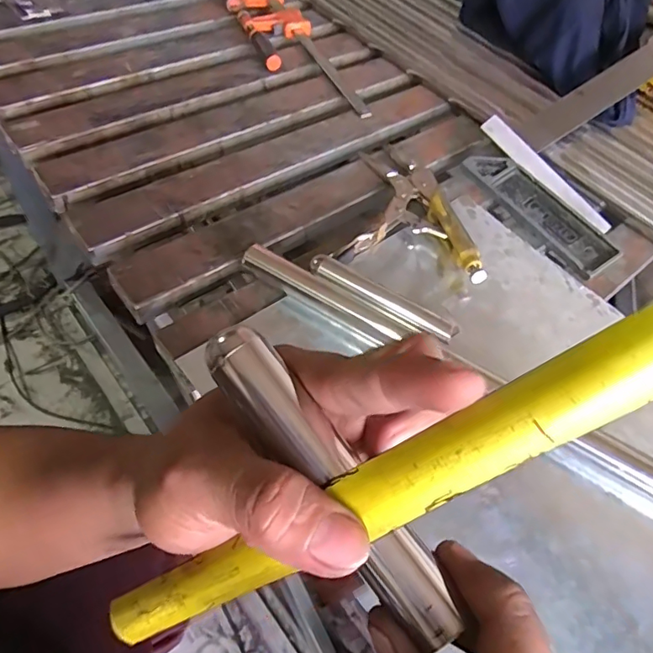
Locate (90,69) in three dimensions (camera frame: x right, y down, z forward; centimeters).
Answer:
(-27.5, -30.0, 57.0)

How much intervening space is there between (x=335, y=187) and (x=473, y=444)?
0.39 meters

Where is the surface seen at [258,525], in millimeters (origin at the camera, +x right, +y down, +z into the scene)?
(-21, 61, 155)

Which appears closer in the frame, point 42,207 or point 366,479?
point 366,479

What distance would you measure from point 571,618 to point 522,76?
1.959 feet

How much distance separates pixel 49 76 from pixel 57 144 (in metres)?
0.12

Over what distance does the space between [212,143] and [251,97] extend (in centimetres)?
9.7

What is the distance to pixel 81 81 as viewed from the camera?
21.68 inches

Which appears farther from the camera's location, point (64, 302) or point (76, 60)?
point (64, 302)

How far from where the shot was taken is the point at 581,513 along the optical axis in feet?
1.13

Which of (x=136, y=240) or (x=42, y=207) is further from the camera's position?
(x=42, y=207)

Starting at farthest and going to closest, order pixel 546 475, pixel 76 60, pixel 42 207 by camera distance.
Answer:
pixel 42 207
pixel 76 60
pixel 546 475

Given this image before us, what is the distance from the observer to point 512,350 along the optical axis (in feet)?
1.41

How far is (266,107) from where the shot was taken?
56.6 cm

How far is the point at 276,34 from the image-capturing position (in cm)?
64.7

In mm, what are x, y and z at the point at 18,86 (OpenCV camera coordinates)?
(-331, -259, 527)

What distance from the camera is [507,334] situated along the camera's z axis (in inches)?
17.05

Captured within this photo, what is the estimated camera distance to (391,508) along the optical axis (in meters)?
0.16

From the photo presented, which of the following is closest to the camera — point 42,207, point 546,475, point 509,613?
point 509,613

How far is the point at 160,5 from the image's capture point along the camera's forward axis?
0.67 meters

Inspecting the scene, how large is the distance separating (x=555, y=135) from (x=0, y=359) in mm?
1333

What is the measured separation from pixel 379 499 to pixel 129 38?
67.4 centimetres

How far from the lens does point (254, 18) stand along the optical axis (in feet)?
2.10
